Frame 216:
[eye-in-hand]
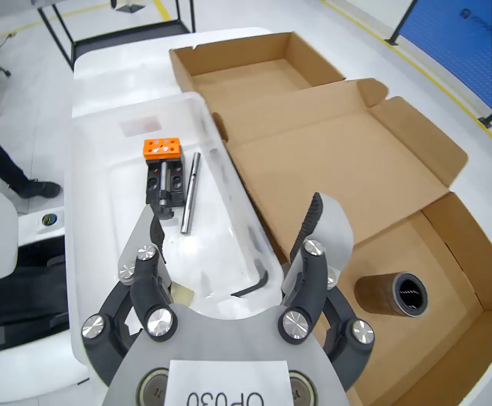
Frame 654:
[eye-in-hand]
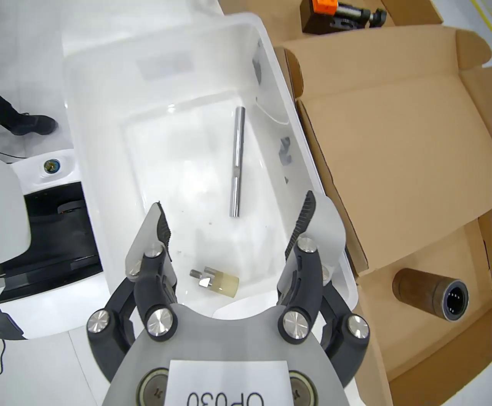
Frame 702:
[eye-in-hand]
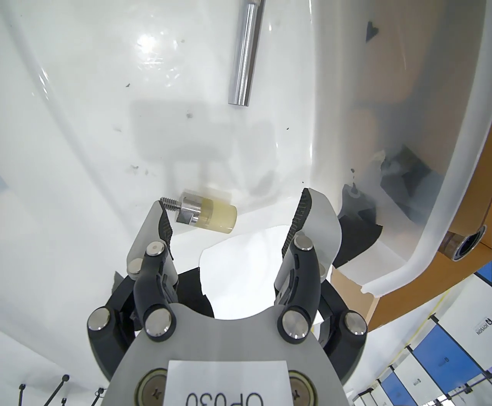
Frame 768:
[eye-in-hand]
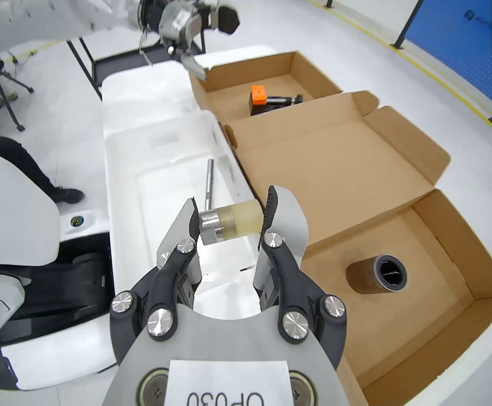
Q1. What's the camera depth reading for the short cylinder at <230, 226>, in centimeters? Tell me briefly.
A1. Its depth is about 12.0 centimeters.

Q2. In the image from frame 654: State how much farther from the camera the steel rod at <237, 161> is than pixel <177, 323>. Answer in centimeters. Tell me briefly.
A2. It's 18.9 centimeters farther away.

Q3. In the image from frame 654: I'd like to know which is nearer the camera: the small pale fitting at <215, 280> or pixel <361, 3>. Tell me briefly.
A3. Going with the small pale fitting at <215, 280>.

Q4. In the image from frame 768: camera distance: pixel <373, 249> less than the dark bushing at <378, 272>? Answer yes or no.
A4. No.

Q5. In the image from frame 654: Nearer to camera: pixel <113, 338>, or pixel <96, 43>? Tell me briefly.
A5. pixel <113, 338>

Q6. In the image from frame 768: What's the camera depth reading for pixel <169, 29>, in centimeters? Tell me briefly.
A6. 29.7 centimeters.

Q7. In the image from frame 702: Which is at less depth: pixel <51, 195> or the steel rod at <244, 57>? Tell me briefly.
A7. The steel rod at <244, 57> is closer.

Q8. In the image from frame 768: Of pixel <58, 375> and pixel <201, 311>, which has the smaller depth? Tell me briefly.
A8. The closer one is pixel <201, 311>.

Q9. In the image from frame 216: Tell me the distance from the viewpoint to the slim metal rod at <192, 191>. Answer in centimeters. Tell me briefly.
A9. Estimated at 30.6 centimeters.

